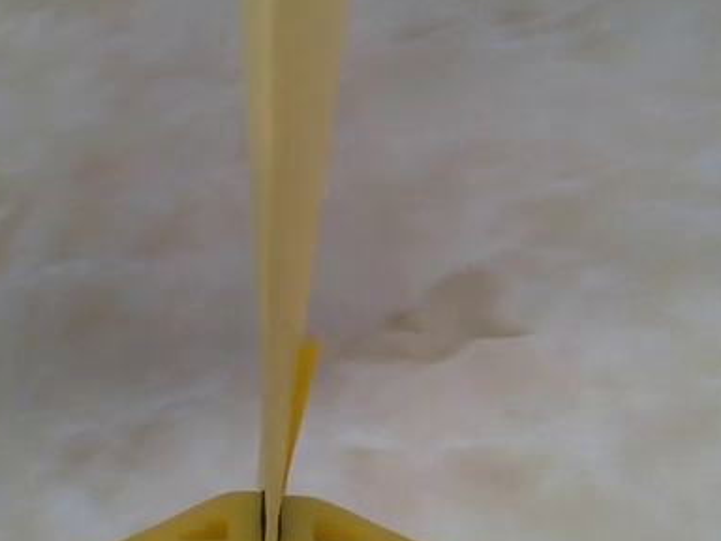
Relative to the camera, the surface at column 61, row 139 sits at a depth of 29.7 cm.
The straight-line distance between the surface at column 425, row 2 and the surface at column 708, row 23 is 9.4 cm.
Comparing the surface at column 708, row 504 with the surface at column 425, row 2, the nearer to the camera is the surface at column 708, row 504.
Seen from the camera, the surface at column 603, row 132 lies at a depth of 25.6 cm.
